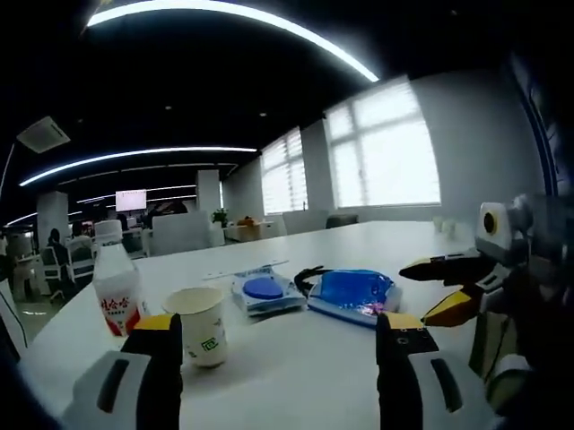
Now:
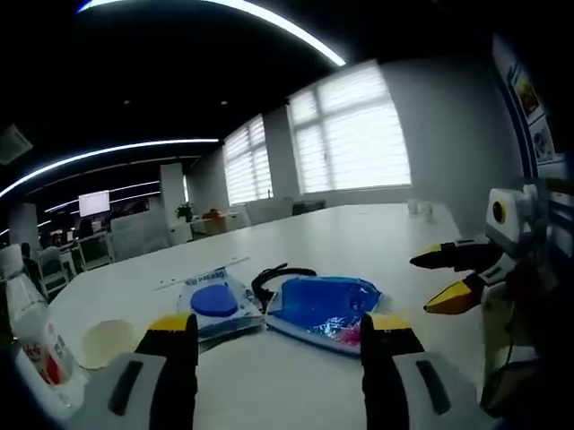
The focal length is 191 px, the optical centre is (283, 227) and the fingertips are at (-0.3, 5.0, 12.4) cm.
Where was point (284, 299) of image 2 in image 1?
[323, 286]
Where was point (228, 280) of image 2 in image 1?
[273, 275]
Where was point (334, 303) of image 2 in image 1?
[361, 289]
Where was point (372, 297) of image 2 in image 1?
[387, 284]
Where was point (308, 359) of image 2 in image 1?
[342, 331]
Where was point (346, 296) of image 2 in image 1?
[369, 284]
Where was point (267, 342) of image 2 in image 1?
[308, 318]
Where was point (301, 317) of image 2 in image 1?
[336, 298]
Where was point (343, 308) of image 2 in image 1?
[367, 293]
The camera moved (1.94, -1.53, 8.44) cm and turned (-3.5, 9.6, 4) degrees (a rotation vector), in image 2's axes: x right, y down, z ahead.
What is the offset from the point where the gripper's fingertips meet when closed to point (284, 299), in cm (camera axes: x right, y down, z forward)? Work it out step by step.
Match in image 1: (323, 286)
Lens distortion: too large to triangulate
Depth by eye ≈ 23.0 cm
Right of the camera ≈ 0.1 cm
Down from the camera ≈ 9.2 cm
From the fingertips = (right, down, depth) − fingertips = (0.1, 9.2, 23.0) − (-0.3, 5.0, 12.4) = (0.4, 4.2, 10.6) cm
Between the fingers? no
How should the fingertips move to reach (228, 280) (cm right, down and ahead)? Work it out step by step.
Match in image 1: (273, 275)
Lens distortion: too large to triangulate
Depth by eye ≈ 36.3 cm
Right of the camera ≈ -11.2 cm
Down from the camera ≈ 10.7 cm
From the fingertips = (right, down, depth) − fingertips = (-11.2, 10.7, 36.3) − (-0.3, 5.0, 12.4) = (-10.9, 5.7, 23.9) cm
Between the fingers? no
